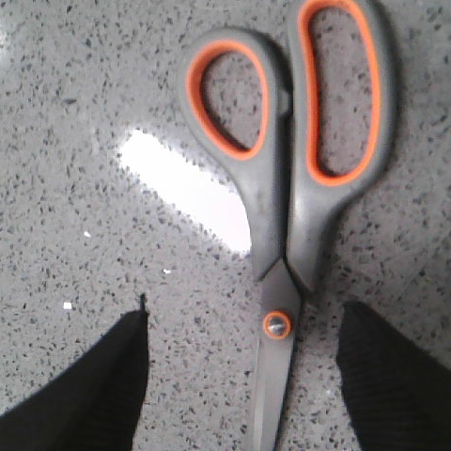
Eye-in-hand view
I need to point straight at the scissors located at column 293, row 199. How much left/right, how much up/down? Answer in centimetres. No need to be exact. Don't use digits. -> right two centimetres; up two centimetres
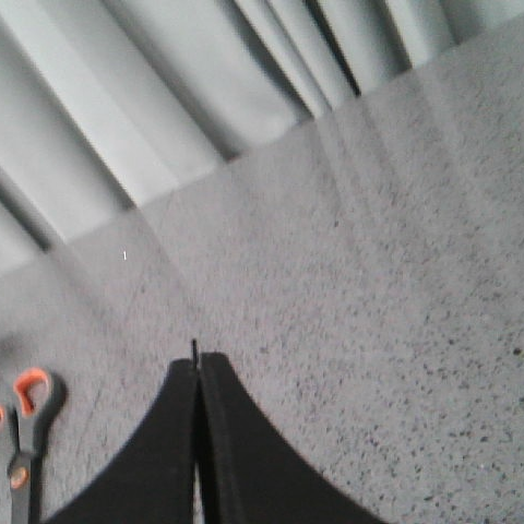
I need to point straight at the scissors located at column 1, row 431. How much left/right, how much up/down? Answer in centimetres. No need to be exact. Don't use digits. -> left thirteen centimetres; down seventeen centimetres
